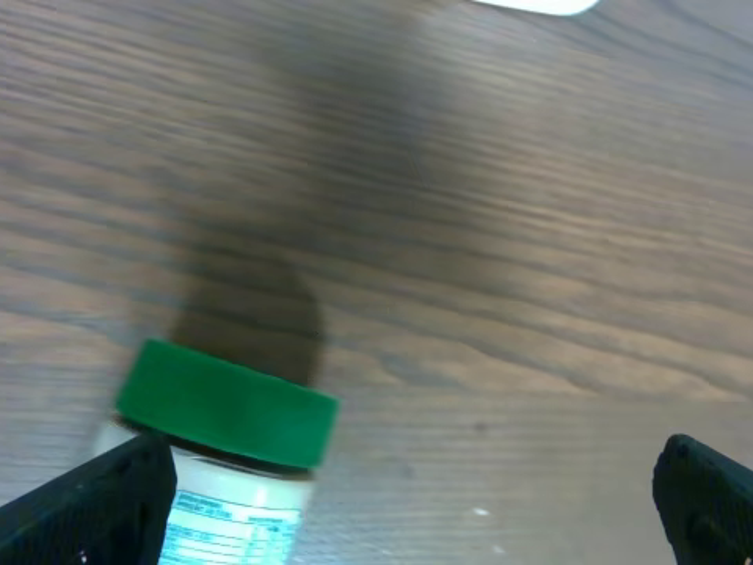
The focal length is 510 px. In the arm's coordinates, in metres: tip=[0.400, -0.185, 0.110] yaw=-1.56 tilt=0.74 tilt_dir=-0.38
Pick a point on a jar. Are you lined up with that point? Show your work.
Jar: at (245, 422)
Going straight down, the gripper lands at: (336, 437)
Error right in the image: about -0.027 m
Error up in the image: about 0.004 m
Image right, in the arm's axes = (cos(yaw), sin(yaw)) = (cos(-1.56), sin(-1.56)) = (0.011, -1.000)
Image up, in the arm's axes = (-sin(yaw), cos(yaw)) = (1.000, 0.011)
Move = error right * image right + error up * image up = -0.027 * (0.011, -1.000) + 0.004 * (1.000, 0.011) = (0.004, 0.027) m
New position = tip + move = (0.400, -0.185) + (0.004, 0.027) = (0.404, -0.158) m
Length of the move = sqrt(0.004^2 + 0.027^2) = 0.027 m
Lined up (within 0.02 m)? 0.027 >= 0.02, so no
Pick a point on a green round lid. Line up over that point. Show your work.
Green round lid: at (196, 397)
Going straight down, the gripper lands at: (336, 437)
Error right in the image: about -0.040 m
Error up in the image: about 0.011 m
Image right, in the arm's axes = (cos(yaw), sin(yaw)) = (cos(-1.56), sin(-1.56)) = (0.011, -1.000)
Image up, in the arm's axes = (-sin(yaw), cos(yaw)) = (1.000, 0.011)
Move = error right * image right + error up * image up = -0.040 * (0.011, -1.000) + 0.011 * (1.000, 0.011) = (0.011, 0.040) m
New position = tip + move = (0.400, -0.185) + (0.011, 0.040) = (0.411, -0.145) m
Length of the move = sqrt(0.011^2 + 0.040^2) = 0.041 m
Lined up before the move (within 0.02 m)? 0.041 >= 0.02, so no
